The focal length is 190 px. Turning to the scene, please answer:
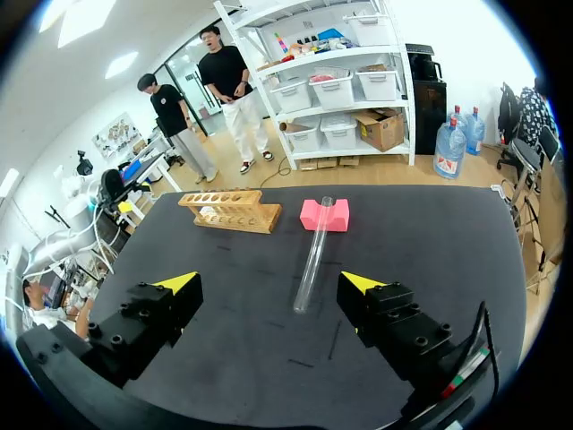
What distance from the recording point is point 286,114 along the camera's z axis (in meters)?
1.41

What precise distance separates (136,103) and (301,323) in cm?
522.0

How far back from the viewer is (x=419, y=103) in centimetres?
100.2

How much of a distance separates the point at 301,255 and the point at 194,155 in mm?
2157

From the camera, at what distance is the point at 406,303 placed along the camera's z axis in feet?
0.21

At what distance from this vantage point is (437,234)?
0.23 metres

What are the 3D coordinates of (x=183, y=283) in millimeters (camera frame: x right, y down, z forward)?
(-50, 41, 90)

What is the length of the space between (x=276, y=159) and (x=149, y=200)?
86.64 inches

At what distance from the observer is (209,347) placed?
0.795 feet

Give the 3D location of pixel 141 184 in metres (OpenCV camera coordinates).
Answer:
(-0.401, -0.073, 0.463)

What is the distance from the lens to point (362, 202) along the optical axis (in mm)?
342

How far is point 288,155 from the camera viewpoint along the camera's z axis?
176.7 cm

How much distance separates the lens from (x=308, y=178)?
169.1cm

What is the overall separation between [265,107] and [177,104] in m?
2.12

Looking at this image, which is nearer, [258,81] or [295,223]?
[295,223]

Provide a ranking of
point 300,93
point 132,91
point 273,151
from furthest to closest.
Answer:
point 132,91
point 273,151
point 300,93

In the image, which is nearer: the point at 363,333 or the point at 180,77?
the point at 363,333

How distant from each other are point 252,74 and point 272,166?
41.15 inches

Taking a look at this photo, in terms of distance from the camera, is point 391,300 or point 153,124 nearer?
point 391,300

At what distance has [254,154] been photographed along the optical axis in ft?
8.00

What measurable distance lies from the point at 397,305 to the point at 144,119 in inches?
204.06

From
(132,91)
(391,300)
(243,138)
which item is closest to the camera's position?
(391,300)

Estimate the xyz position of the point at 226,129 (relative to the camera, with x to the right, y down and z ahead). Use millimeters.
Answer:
(-1101, -1806, 3927)
